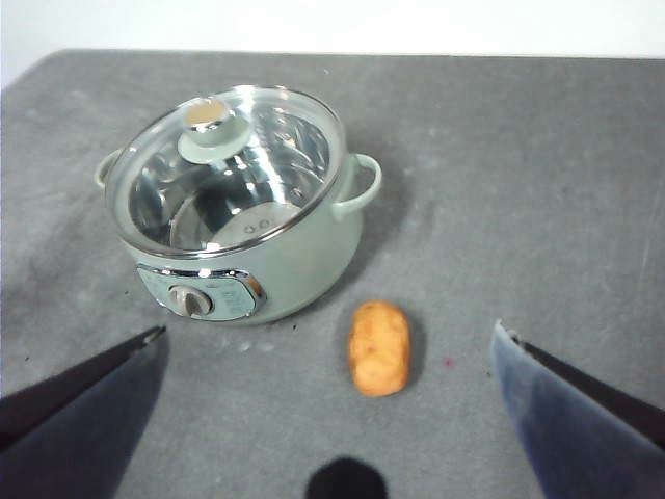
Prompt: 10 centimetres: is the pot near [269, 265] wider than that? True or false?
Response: true

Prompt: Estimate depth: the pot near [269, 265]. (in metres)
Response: 0.405 metres

